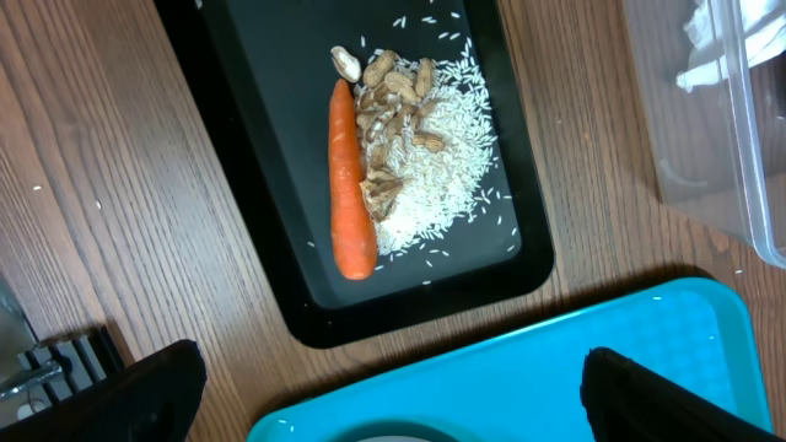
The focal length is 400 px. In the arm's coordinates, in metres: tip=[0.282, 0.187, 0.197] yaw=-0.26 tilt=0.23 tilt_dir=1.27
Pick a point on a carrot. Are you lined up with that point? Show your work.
Carrot: at (353, 233)
Going straight down, the gripper lands at: (391, 213)
Error right in the picture ≈ -0.025 m
Error up in the picture ≈ -0.014 m
Picture right, in the arm's axes = (cos(yaw), sin(yaw)) = (cos(-0.26), sin(-0.26)) = (0.966, -0.257)
Picture up, in the arm's axes = (-sin(yaw), cos(yaw)) = (0.257, 0.966)
Move = error right · picture right + error up · picture up = -0.025 · (0.966, -0.257) + (-0.014) · (0.257, 0.966) = (-0.028, -0.007) m
New position = tip + move = (0.282, 0.187) + (-0.028, -0.007) = (0.254, 0.180) m
Distance to move = √((-0.028)² + (-0.007)²) = 0.029 m
Lined up (within 0.02 m)? 0.029 ≥ 0.02, so no
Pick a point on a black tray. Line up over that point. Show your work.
Black tray: at (252, 44)
Going straight down, the gripper lands at: (391, 213)
Error right in the picture ≈ -0.094 m
Error up in the picture ≈ 0.109 m
Picture right, in the arm's axes = (cos(yaw), sin(yaw)) = (cos(-0.26), sin(-0.26)) = (0.966, -0.257)
Picture up, in the arm's axes = (-sin(yaw), cos(yaw)) = (0.257, 0.966)
Move = error right · picture right + error up · picture up = -0.094 · (0.966, -0.257) + 0.109 · (0.257, 0.966) = (-0.063, 0.129) m
New position = tip + move = (0.282, 0.187) + (-0.063, 0.129) = (0.219, 0.316) m
Distance to move = √((-0.063)² + 0.129²) = 0.144 m
Already lined up (within 0.02 m)? 0.144 ≥ 0.02, so no
